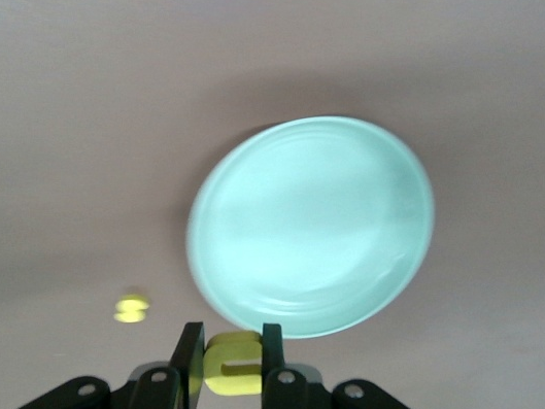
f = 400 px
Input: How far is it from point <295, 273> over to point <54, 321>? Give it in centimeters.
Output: 21.7 centimetres
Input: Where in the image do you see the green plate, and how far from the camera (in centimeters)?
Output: <309, 222>, 33.9 centimetres
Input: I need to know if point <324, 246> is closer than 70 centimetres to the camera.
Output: yes
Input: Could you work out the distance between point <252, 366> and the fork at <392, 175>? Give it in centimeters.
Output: no fork visible
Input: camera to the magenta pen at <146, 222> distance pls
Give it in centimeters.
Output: not found
